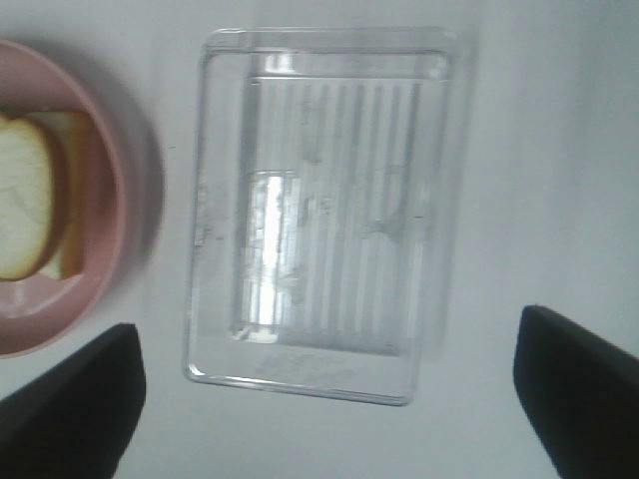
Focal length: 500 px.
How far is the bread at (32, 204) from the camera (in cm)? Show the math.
True size ≈ 9.4 cm
Endpoints: (32, 121), (32, 273)
Size in pixels = 273 - 121 = 152 px
Depth = focal length · true size / size in pixels = 500 · 9.4 / 152 = 30.9 cm
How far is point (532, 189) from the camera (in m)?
0.295
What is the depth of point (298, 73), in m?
0.310
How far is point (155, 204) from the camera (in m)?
0.335
